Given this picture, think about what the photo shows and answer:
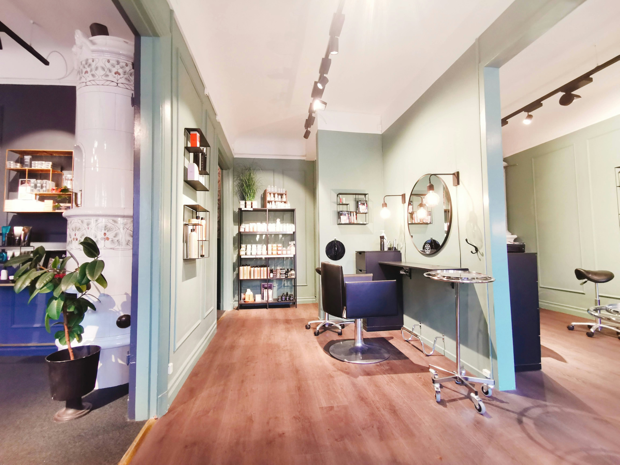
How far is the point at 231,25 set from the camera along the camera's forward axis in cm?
282

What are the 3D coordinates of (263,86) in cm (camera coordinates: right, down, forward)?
(-67, -208, 392)

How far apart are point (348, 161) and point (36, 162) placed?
410 centimetres

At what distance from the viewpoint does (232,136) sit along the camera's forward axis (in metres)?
5.38

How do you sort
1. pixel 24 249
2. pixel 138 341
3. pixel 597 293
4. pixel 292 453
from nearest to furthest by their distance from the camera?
pixel 292 453 → pixel 138 341 → pixel 24 249 → pixel 597 293

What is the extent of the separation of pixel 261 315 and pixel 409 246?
2.82 m

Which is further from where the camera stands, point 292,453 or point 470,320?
point 470,320

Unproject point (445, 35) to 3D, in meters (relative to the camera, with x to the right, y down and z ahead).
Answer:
(1.46, -2.12, 2.96)

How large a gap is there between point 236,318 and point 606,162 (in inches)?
242

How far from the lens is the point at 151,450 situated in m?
1.63

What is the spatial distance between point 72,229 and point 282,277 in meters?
3.71

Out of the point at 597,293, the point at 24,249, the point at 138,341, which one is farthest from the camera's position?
the point at 597,293

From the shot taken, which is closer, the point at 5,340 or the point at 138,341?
the point at 138,341

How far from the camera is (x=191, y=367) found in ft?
8.84

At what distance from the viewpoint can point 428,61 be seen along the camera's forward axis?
3.38 metres

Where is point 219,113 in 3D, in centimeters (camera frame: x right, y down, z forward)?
(-136, -179, 416)

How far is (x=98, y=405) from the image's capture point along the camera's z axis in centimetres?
205

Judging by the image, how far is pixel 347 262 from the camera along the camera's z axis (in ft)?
14.7

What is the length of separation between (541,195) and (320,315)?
448 cm

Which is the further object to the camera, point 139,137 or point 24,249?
point 24,249

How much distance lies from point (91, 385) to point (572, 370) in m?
4.11

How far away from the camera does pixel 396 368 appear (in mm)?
2719

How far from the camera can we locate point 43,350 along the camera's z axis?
3.13 m
